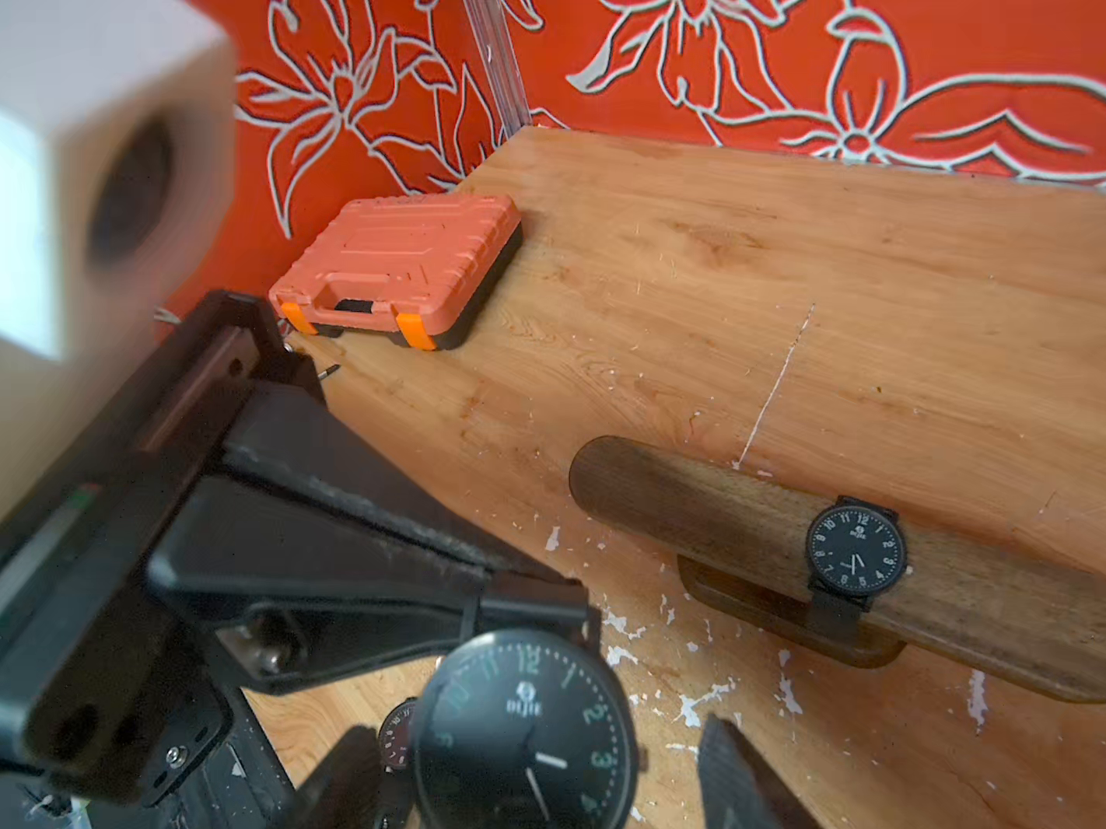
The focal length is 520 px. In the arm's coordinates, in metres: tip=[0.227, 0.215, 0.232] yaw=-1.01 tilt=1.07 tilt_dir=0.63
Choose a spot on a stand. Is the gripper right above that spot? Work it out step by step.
Stand: pixel (984, 614)
Where the gripper would land: (594, 810)
Error right in the picture ~ 0.171 m
Error up in the picture ~ 0.064 m
Picture right, in the arm's axes = (cos(yaw), sin(yaw)) = (cos(-1.01), sin(-1.01)) = (0.532, -0.847)
Picture up, in the arm's axes = (-sin(yaw), cos(yaw)) = (0.847, 0.532)
Move = error right * picture right + error up * picture up = 0.171 * (0.532, -0.847) + 0.064 * (0.847, 0.532) = (0.145, -0.111) m
New position = tip + move = (0.227, 0.215) + (0.145, -0.111) = (0.372, 0.104) m
Length of the move = sqrt(0.145**2 + (-0.111)**2) = 0.183 m
Lined up (within 0.02 m)? 0.183 >= 0.02, so no
